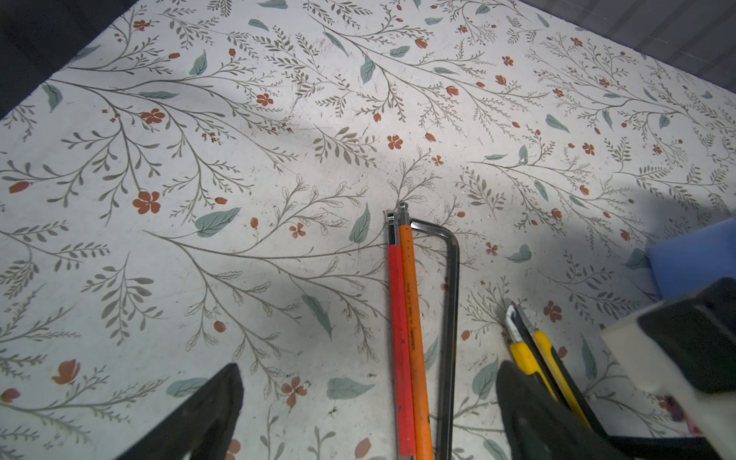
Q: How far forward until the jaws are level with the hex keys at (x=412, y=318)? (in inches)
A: 3.0 inches
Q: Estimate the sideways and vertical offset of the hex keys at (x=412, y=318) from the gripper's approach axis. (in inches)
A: 1.3 inches to the right and 1.9 inches down
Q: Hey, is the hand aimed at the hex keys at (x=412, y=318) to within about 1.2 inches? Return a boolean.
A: false
